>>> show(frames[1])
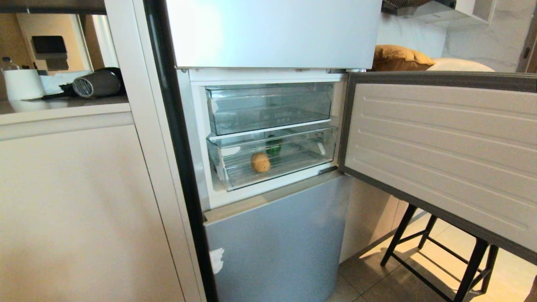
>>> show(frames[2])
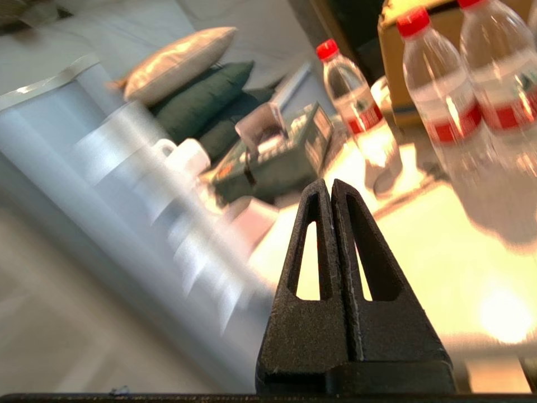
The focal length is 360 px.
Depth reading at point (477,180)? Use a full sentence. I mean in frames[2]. Point (477,180) sits 47.4 cm from the camera.
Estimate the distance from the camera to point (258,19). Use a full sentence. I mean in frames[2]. Relative to the camera, point (258,19) sits at a depth of 225.3 cm.
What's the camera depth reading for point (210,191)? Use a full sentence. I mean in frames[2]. As far as I can tell, point (210,191) is 86.1 cm from the camera.
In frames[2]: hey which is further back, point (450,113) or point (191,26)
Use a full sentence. Checking point (450,113) against point (191,26), the farther from the camera turns out to be point (191,26).
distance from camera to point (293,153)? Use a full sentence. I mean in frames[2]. From where the picture was taken, point (293,153) is about 75.4 cm away.
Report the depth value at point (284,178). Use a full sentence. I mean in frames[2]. Point (284,178) has a depth from the camera of 77.8 cm.
